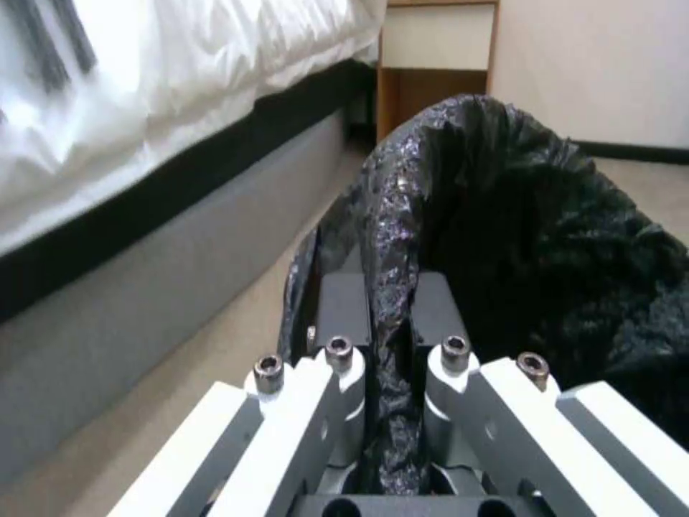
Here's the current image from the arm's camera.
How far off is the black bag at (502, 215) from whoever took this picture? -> Somewhere near 18.6 centimetres.
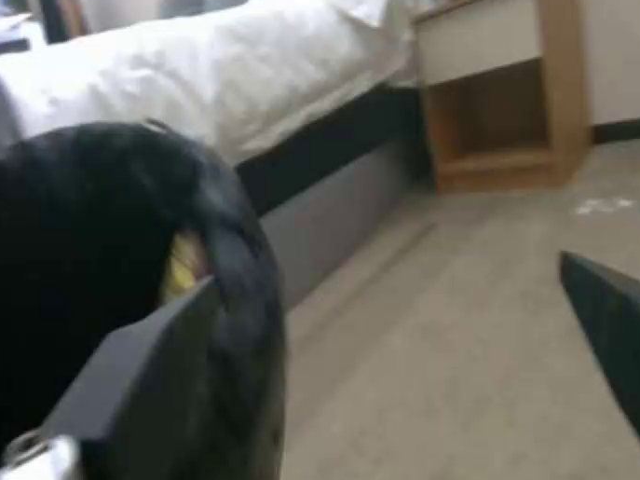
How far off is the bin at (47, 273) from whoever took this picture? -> Somewhere near 34.7 centimetres.
